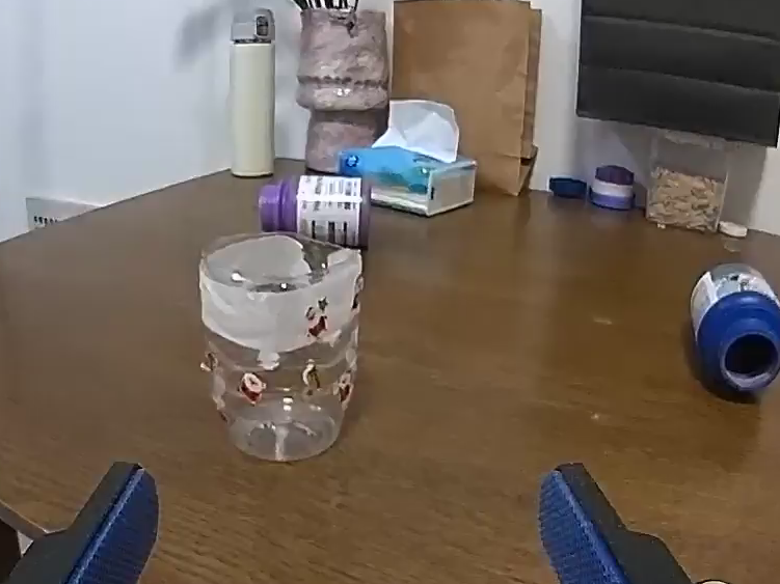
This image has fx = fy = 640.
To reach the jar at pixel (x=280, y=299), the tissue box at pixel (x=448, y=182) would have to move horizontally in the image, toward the left.
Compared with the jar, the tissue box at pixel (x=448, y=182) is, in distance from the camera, farther.
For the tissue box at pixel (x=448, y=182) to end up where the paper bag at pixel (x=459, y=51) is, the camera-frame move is 4 cm right, 20 cm up and 11 cm forward.
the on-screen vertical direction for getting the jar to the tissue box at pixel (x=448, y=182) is up
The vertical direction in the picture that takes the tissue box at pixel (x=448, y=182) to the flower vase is up.
